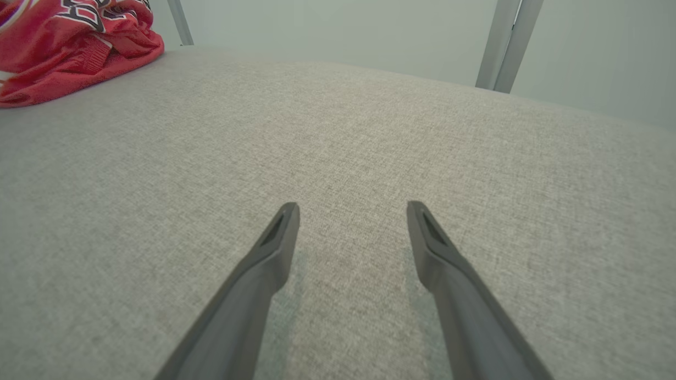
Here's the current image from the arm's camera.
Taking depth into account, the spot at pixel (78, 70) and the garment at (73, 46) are 25 millimetres apart.
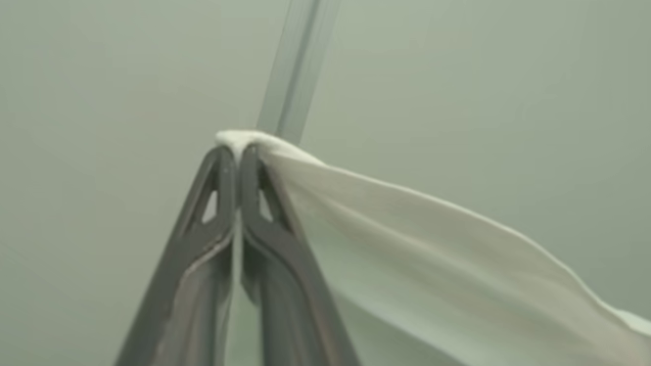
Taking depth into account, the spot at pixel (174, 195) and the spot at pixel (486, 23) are 544 millimetres apart.
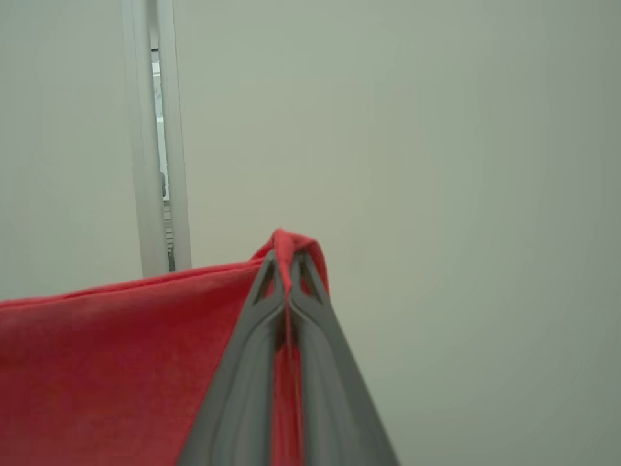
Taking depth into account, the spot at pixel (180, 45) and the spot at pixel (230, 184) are 234 millimetres apart.
